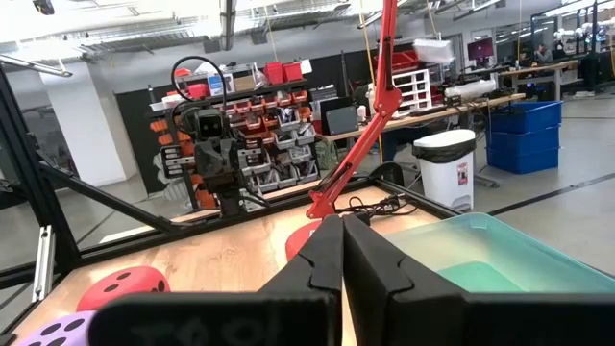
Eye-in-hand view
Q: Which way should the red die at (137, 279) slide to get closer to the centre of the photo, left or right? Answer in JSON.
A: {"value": "right"}
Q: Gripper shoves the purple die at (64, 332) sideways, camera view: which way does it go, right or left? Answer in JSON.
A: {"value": "left"}
